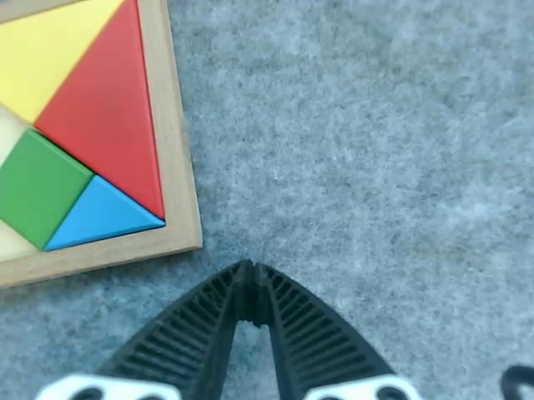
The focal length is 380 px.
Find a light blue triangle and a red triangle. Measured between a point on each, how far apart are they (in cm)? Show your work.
Light blue triangle: at (104, 212), depth: about 14.0 cm
Red triangle: at (97, 117), depth: about 14.7 cm
Offset in the image plane: about 3.8 cm
Depth offset = 14.7 - 14.0 = 0.7 cm
Straight-line distance = sqrt(offset in the image plane^2 + depth offset^2) = sqrt(3.8^2 + 0.7^2) = 3.9 cm
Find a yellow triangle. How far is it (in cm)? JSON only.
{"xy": [43, 45], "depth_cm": 15.7}
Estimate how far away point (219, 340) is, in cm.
9.5
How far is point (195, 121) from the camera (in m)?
0.15
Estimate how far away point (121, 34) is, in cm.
15.2
